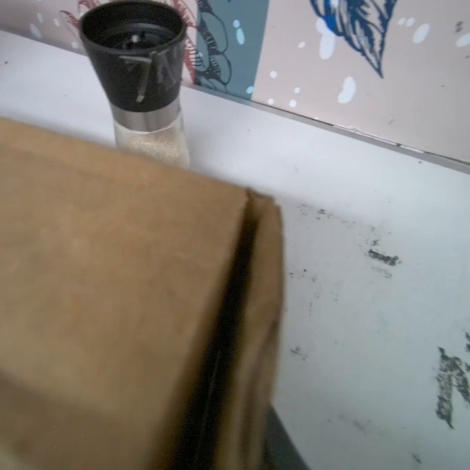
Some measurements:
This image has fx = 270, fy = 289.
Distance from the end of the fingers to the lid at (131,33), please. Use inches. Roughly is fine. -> approximately 7 in
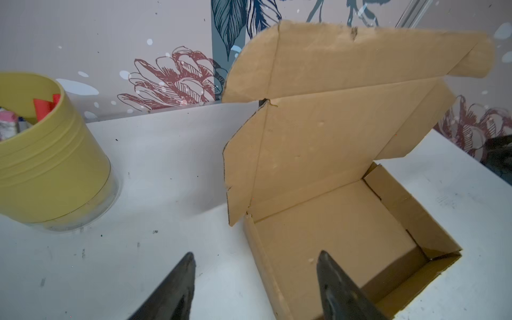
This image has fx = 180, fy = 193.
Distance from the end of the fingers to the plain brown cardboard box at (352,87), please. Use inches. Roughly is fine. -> approximately 6 in
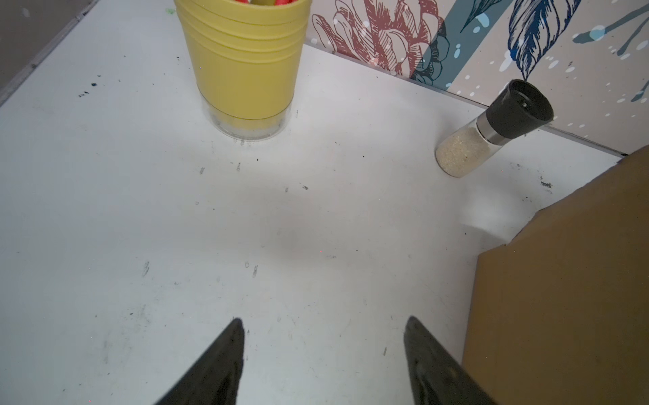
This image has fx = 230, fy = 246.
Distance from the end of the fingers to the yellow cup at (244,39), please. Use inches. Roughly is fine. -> approximately 8 in
